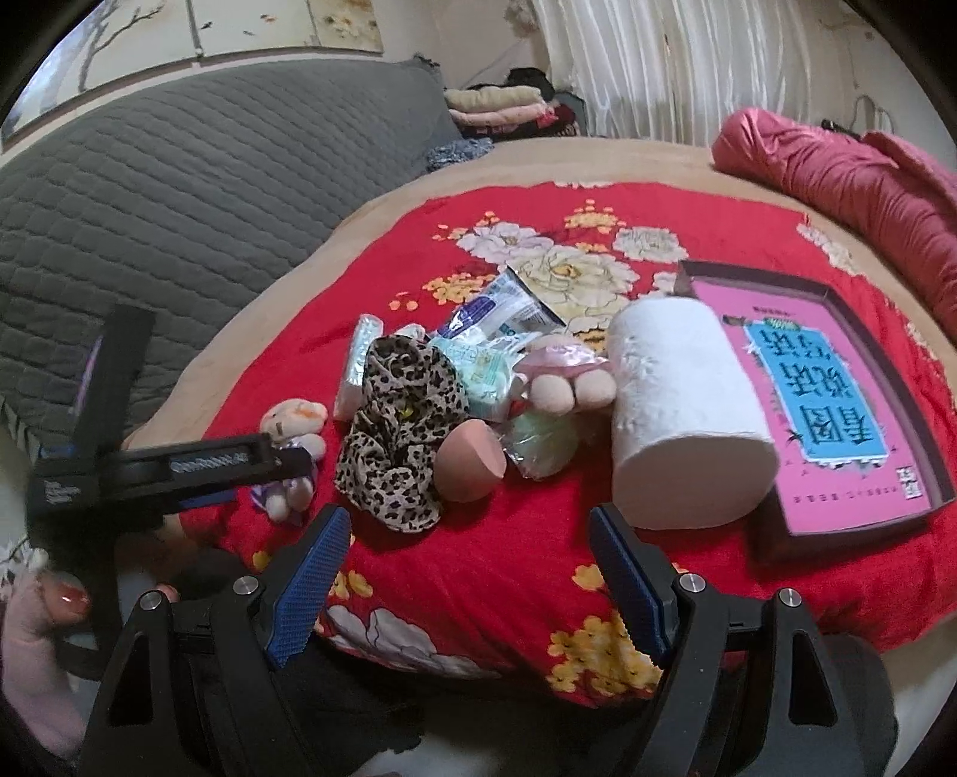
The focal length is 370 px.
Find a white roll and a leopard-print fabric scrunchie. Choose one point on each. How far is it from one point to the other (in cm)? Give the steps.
White roll: at (692, 446), depth ≈ 13.9 cm
Leopard-print fabric scrunchie: at (413, 395), depth ≈ 22.4 cm
Gap across the image ≈ 13.4 cm
Depth gap = 22.4 − 13.9 = 8.5 cm
Total distance = √(gap across the image² + depth gap²) = √(13.4² + 8.5²) = 15.9 cm
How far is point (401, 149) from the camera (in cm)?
106.0
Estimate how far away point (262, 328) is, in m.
0.467
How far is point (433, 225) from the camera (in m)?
0.598
